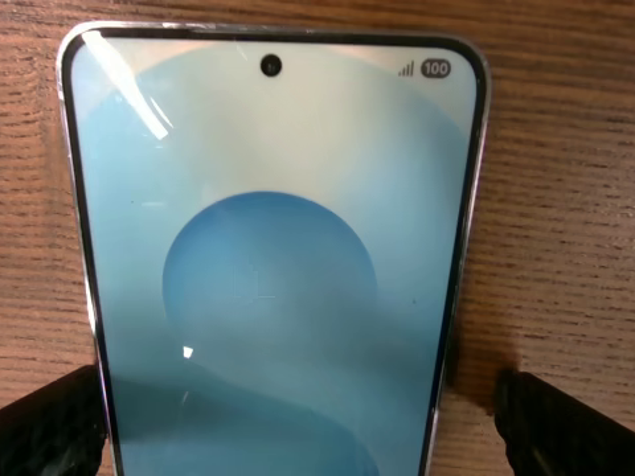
Could you work out the distance between point (16,78) and point (72,302) (cm)? No need to be exact.

4

How far into the scene is point (541,328), counting from the camera (cm)? No need to be exact.

9

Point (398,443) nearer to the lens than point (158,142)? (yes/no)

No.

